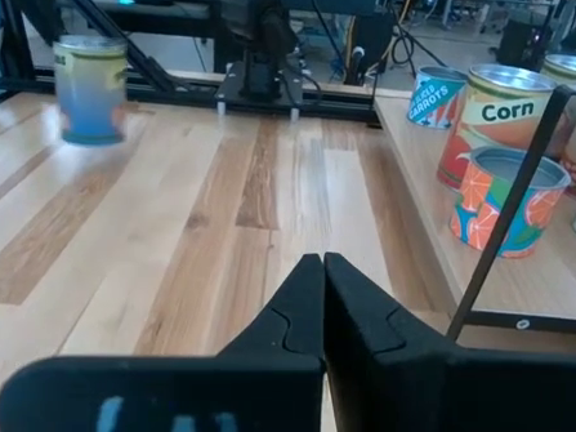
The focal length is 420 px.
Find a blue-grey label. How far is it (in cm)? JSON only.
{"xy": [92, 84], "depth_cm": 44.6}
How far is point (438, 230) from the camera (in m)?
0.332
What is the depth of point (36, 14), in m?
0.390
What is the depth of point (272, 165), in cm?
49.9
